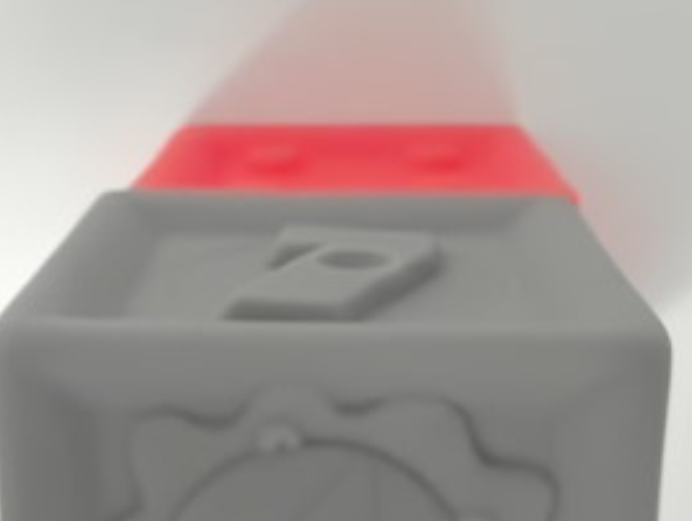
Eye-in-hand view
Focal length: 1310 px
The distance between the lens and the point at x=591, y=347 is 10.7 cm.
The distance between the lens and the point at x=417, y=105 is 20.8 cm.
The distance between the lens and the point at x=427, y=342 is 10.8 cm.
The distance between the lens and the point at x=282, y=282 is 12.4 cm.
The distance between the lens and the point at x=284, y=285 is 12.3 cm.
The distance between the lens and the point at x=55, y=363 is 10.6 cm.
